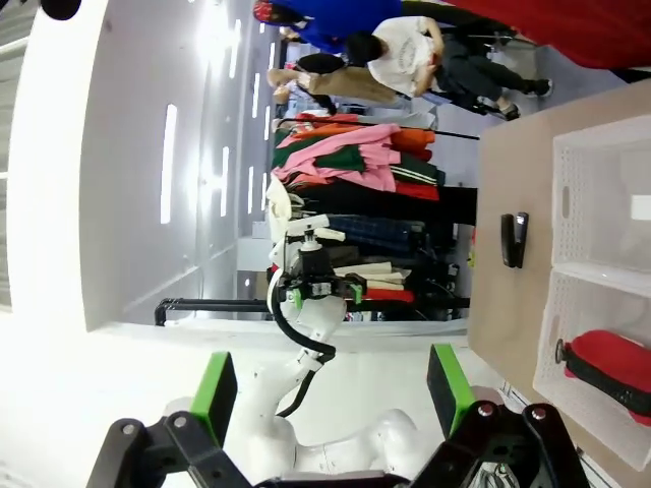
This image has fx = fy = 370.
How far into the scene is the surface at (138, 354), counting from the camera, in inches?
about 60.5 in

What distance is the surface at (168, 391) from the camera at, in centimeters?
about 154.6 cm

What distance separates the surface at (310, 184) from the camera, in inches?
about 72.2 in

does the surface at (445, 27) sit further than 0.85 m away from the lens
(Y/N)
Y

